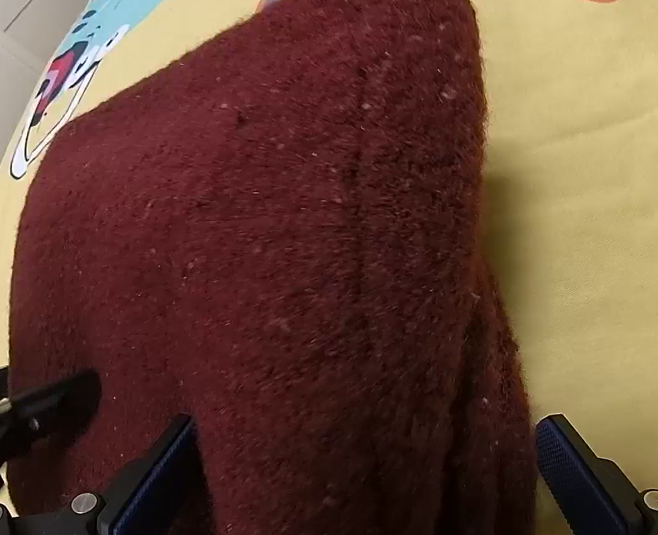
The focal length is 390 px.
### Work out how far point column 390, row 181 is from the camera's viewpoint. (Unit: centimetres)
Roughly 7.9 centimetres

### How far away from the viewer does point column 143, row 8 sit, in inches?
Roughly 16.8 inches

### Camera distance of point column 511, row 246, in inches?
Roughly 4.8 inches

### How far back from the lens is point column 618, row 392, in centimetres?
Roughly 9.2 centimetres

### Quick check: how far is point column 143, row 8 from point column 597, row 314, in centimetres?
Roughly 62.0 centimetres

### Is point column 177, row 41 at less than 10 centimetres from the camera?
No

